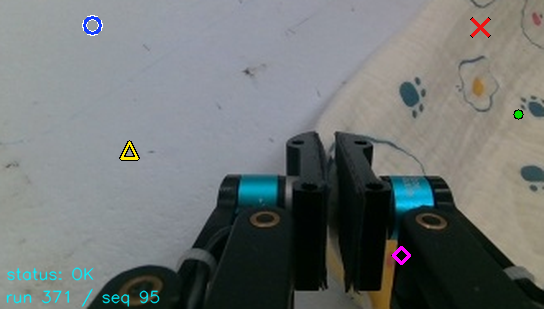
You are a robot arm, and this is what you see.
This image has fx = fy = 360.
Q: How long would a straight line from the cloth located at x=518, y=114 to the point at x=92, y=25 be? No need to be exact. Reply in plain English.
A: Straight-line distance, the cloth located at x=518, y=114 to the point at x=92, y=25: 24 cm.
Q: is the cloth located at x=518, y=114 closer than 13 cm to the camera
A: nope
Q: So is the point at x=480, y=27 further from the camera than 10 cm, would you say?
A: yep
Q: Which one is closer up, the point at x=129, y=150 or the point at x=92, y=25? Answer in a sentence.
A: Comparing the point at x=129, y=150 with the point at x=92, y=25, the nearer to the camera is the point at x=129, y=150.
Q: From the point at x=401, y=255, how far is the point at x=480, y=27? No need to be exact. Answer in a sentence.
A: Going straight from the point at x=401, y=255 to the point at x=480, y=27 covers 18 cm.
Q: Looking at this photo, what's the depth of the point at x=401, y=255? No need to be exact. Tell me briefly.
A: The camera depth at the point at x=401, y=255 is 7 cm.
